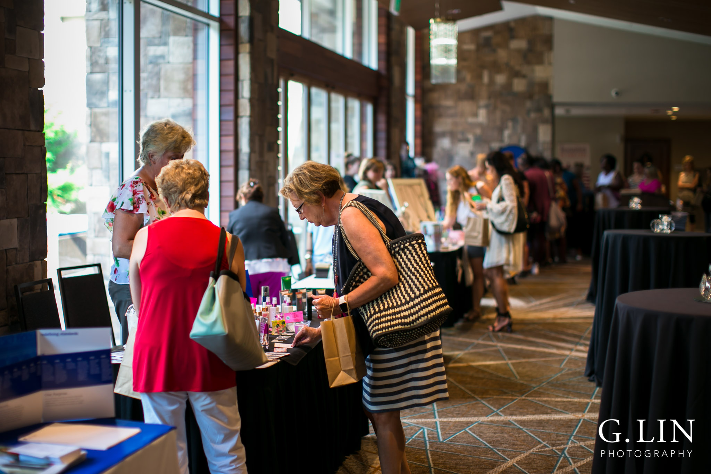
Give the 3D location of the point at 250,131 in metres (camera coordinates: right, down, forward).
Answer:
(-0.98, -0.98, 5.80)

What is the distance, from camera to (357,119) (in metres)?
10.1

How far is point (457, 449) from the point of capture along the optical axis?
130 inches

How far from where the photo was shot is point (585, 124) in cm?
1504

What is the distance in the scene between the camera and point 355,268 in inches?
85.9

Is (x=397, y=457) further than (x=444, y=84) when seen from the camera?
No

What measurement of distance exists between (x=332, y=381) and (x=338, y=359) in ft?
0.26

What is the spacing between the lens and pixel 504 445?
10.9 ft

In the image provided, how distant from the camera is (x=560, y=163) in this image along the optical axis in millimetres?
12352

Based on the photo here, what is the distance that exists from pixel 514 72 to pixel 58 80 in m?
11.0

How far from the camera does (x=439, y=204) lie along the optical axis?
411 inches

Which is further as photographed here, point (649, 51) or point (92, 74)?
point (649, 51)

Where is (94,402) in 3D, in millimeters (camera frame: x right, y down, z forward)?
(-675, 429, 1605)

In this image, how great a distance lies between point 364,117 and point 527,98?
453 cm

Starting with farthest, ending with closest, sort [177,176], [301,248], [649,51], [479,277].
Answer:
1. [649,51]
2. [301,248]
3. [479,277]
4. [177,176]

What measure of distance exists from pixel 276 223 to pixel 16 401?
3.24m

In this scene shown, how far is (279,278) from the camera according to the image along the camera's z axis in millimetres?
4648

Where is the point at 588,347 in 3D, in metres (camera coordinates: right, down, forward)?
(1.79, 0.85, 4.77)

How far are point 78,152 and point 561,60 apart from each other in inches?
447

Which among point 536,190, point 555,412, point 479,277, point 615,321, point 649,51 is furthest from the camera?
point 649,51

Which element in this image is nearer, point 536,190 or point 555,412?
point 555,412

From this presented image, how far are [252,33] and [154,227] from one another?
166 inches

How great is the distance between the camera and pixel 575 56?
42.4 ft
